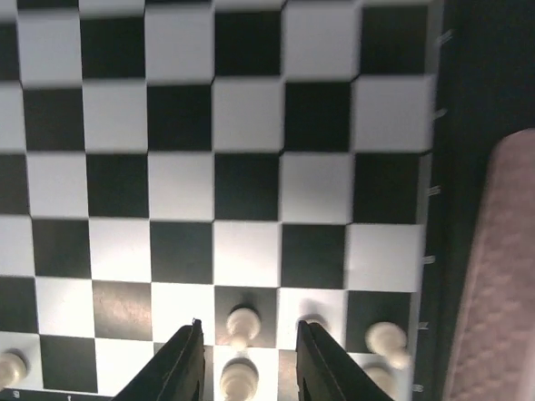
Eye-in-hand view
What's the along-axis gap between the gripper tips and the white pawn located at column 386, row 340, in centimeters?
About 4.9 cm.
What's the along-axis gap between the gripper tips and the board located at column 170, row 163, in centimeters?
About 9.0 cm.
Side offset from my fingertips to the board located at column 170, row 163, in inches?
Left 1.5 in.
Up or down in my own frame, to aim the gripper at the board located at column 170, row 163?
Up.
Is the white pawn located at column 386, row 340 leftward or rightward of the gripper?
Right.
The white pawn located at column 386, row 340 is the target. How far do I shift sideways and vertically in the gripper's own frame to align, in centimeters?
Right 6.2 cm; down 4.8 cm.
